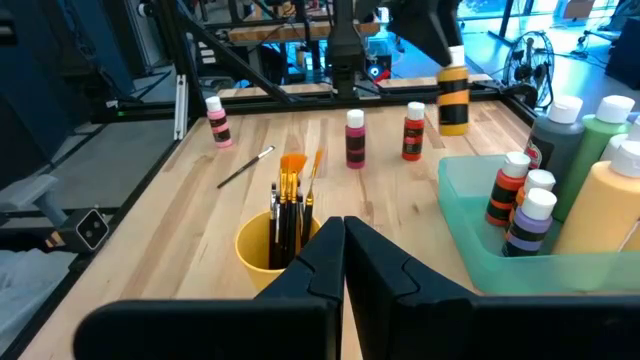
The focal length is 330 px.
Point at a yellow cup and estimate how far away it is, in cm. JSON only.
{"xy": [252, 238], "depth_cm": 32.1}
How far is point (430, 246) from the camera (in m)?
0.409
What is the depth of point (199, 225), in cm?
47.4
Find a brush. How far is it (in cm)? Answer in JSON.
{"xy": [307, 218], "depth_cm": 31.6}
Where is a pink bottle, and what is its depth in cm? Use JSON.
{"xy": [216, 115], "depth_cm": 62.1}
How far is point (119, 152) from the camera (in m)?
2.415
